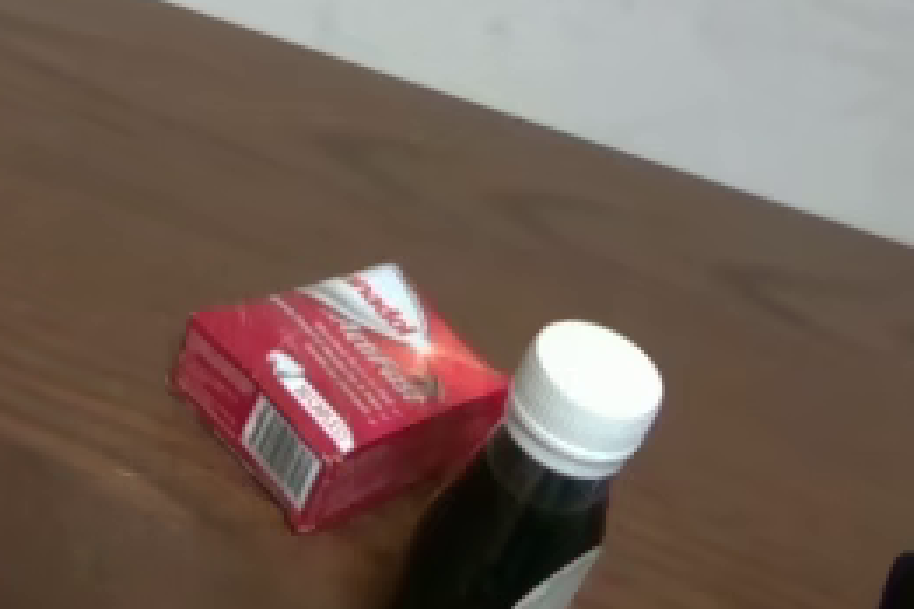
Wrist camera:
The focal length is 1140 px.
Prompt: If a horizontal line swept up the image from its bottom edge, which would it touch first, the bottle at (513, 530) or the white cap at (590, 386)?
Response: the bottle

Prompt: If a gripper carried one of them right in front of its camera, which would leave less of the scene visible, the red box at (334, 383) or the white cap at (590, 386)?
Response: the red box

Prompt: If a loop walks image rows from top to bottom, which of the white cap at (590, 386) or the bottle at (513, 530) does it hit last?
Response: the bottle

